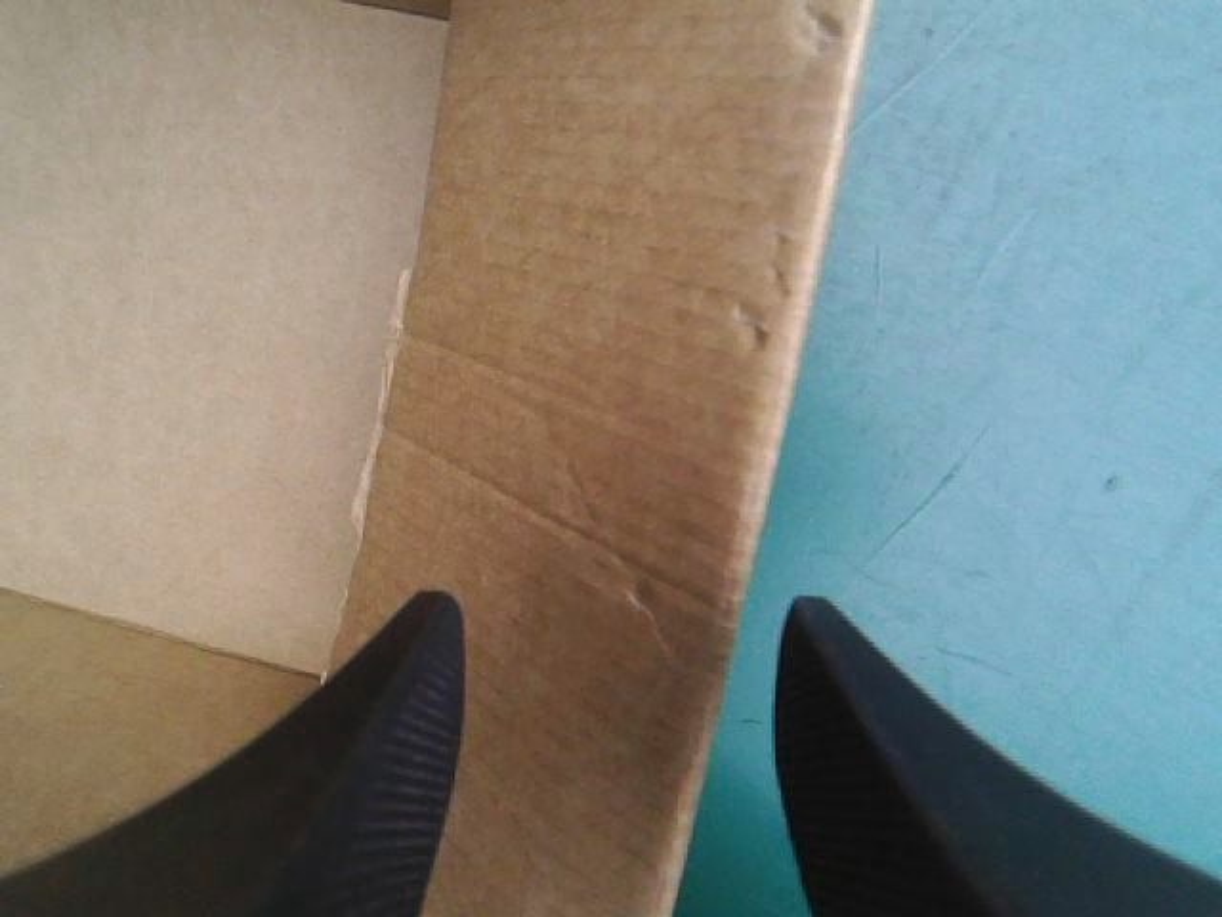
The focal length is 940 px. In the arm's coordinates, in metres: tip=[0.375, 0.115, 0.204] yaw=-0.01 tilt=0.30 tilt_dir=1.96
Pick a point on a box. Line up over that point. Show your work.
Box: pixel (243, 467)
Where the gripper would land: (629, 631)
Error right in the image ≈ -0.113 m
Error up in the image ≈ 0.005 m
Image right, in the arm's axes = (cos(yaw), sin(yaw)) = (cos(-0.01), sin(-0.01)) = (1.000, -0.010)
Image up, in the arm's axes = (-sin(yaw), cos(yaw)) = (0.010, 1.000)
Move = error right * image right + error up * image up = -0.113 * (1.000, -0.010) + 0.005 * (0.010, 1.000) = (-0.113, 0.006) m
New position = tip + move = (0.375, 0.115) + (-0.113, 0.006) = (0.262, 0.121) m
Distance to move = sqrt((-0.113)^2 + 0.006^2) = 0.113 m
Lined up to begin with (within 0.02 m)? 0.113 >= 0.02, so no
